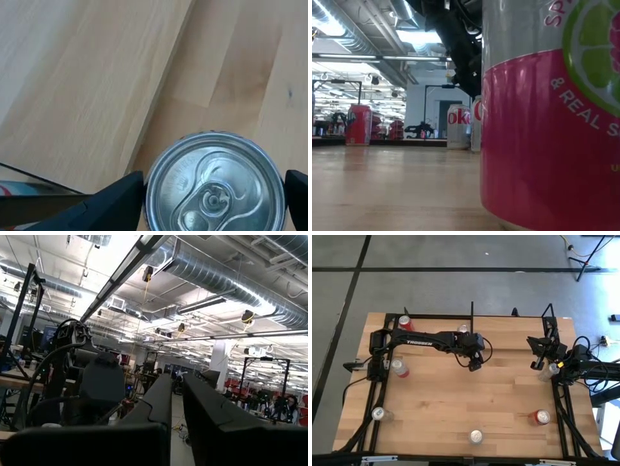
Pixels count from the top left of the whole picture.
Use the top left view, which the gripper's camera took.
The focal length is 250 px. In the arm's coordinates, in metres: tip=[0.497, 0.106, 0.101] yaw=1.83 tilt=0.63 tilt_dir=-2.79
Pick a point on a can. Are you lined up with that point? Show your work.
Can: pixel (213, 200)
Where the gripper would land if lowered straight down: (210, 180)
Error right in the picture ≈ 0.001 m
Error up in the picture ≈ -0.009 m
Picture right, in the arm's axes = (cos(yaw), sin(yaw)) = (cos(1.83), sin(1.83)) = (-0.256, 0.967)
Picture up, in the arm's axes = (-sin(yaw), cos(yaw)) = (-0.967, -0.256)
Move = error right * picture right + error up * picture up = 0.001 * (-0.256, 0.967) + (-0.009) * (-0.967, -0.256) = (0.008, 0.003) m
New position = tip + move = (0.497, 0.106) + (0.008, 0.003) = (0.505, 0.109) m
Distance to move = sqrt(0.008^2 + 0.003^2) = 0.009 m
Lined up (within 0.02 m)? 0.009 < 0.02, so yes
